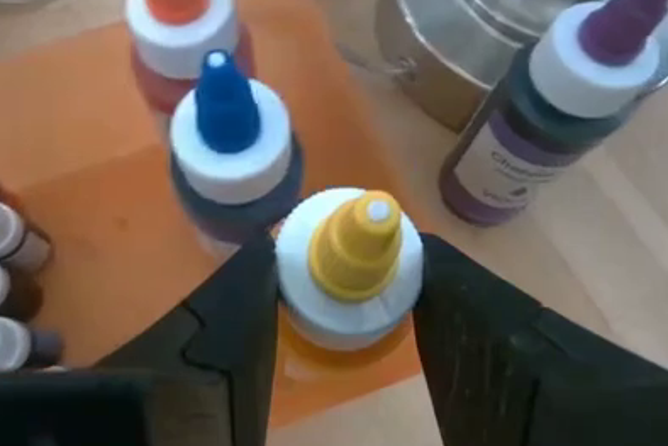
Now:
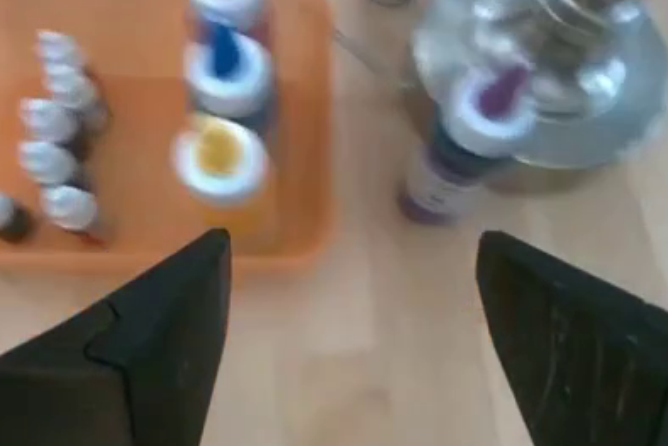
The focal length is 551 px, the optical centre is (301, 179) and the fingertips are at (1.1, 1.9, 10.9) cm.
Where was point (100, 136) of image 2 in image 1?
[45, 273]
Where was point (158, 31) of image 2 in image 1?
[75, 109]
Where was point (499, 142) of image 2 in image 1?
[634, 91]
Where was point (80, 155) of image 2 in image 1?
[25, 314]
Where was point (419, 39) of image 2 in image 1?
[403, 7]
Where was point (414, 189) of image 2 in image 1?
[481, 189]
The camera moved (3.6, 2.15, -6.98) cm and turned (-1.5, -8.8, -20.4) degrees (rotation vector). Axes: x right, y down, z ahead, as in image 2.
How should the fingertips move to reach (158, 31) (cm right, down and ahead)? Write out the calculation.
Same point in image 1: (75, 109)
Lens distortion: small
Without the rotation = (75, 109) rotated by (1.5, 8.8, 20.4) degrees = (205, 41)
Shift in x = 205 - 158 = 47 px
Pixels from centre = 205 - 301 = -96 px
Depth = (focal length · move right - pixels from centre · move ahead) / shift = (551 · 3.6 - (-96) · (-6.98)) / 47 = (1983.6 - 670.08) / 47 = 1313.52 / 47 = 27.9 cm
Right of the camera = (x - centre x) · depth / focal length = (158 - 301) · 27.9 / 551 = -7.2 cm
Down from the camera = (y - centre y) · depth / focal length = (31 - 179) · 27.9 / 551 = -7.5 cm
Offset = (right, down, depth) - fingertips = (-7.2, -7.5, 27.9) - (1.1, 1.9, 10.9) = (-8.3, -9.4, 17.0) cm
Would closing now pinch that exact spot? no
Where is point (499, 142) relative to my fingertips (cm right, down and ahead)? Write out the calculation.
Same point in image 1: (634, 91)
Lens distortion: small
Without the rotation = (634, 91) rotated by (1.5, 8.8, 20.4) degrees = (776, 218)
Shift in x = 776 - 499 = 277 px
Pixels from centre = 776 - 301 = 475 px
Depth = (focal length · move right - pixels from centre · move ahead) / shift = (551 · 3.6 - 475 · (-6.98)) / 277 = (1983.6 - (-3315.5)) / 277 = 5299.1 / 277 = 19.1 cm
Right of the camera = (x - centre x) · depth / focal length = (499 - 301) · 19.1 / 551 = 6.9 cm
Down from the camera = (y - centre y) · depth / focal length = (142 - 179) · 19.1 / 551 = -1.3 cm
Offset = (right, down, depth) - fingertips = (6.9, -1.3, 19.1) - (1.1, 1.9, 10.9) = (5.8, -3.2, 8.2) cm
Would closing now pinch that exact spot? no
